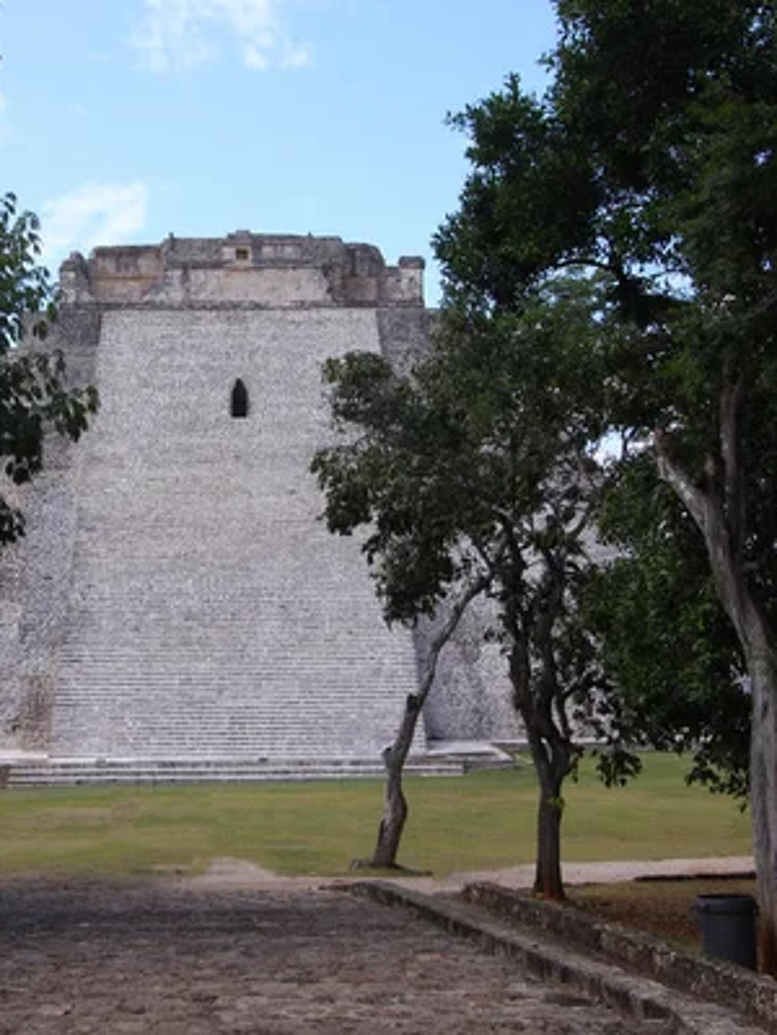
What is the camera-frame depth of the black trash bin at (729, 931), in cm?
694.9
